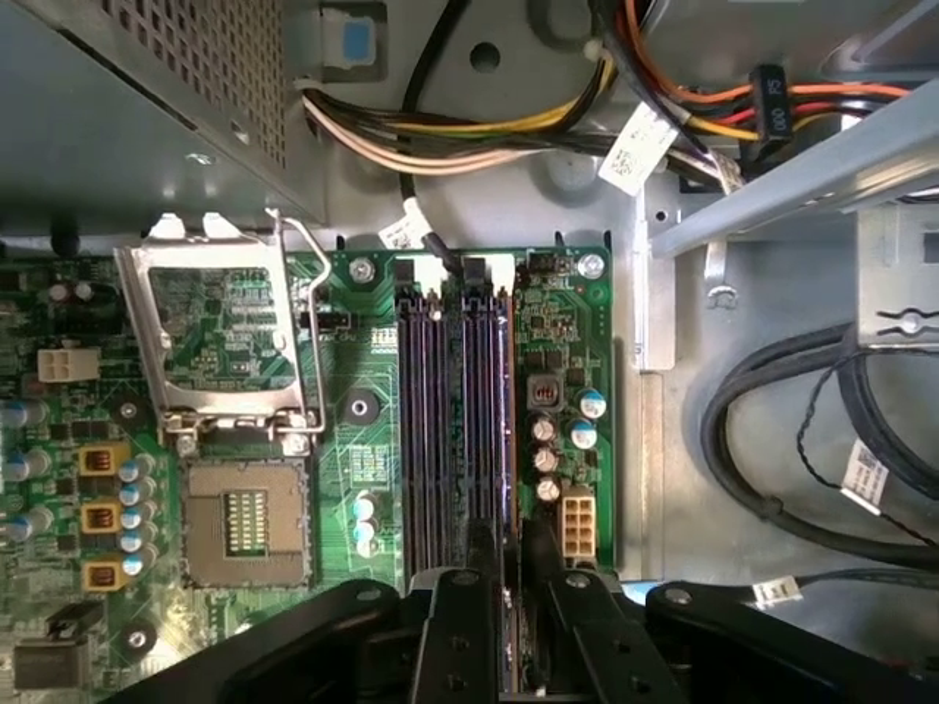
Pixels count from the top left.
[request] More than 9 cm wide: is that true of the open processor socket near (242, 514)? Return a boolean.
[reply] false
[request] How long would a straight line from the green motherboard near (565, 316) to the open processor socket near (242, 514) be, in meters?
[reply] 0.12 m
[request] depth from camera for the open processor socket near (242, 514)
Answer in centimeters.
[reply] 18 cm
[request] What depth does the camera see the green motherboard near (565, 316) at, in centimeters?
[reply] 18 cm
